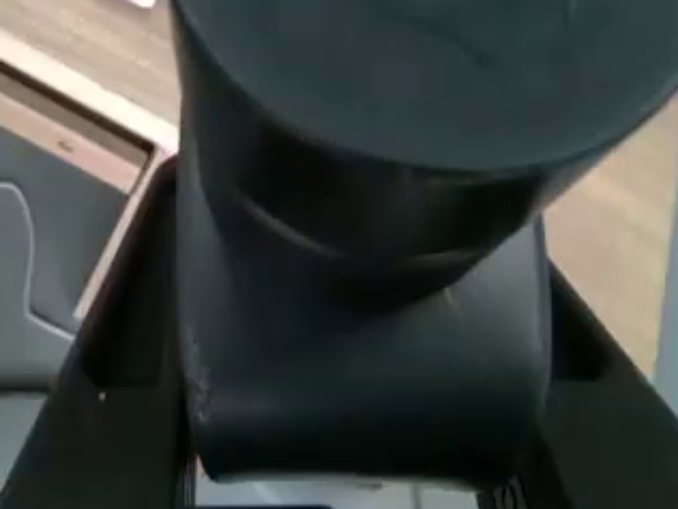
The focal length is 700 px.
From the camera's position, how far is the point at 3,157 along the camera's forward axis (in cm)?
102.6

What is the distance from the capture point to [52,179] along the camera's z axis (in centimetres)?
105.7

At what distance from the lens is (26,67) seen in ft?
1.138

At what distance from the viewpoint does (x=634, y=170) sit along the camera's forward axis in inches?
20.53

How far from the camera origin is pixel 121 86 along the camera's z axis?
35.3 centimetres

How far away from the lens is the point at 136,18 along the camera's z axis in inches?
14.44
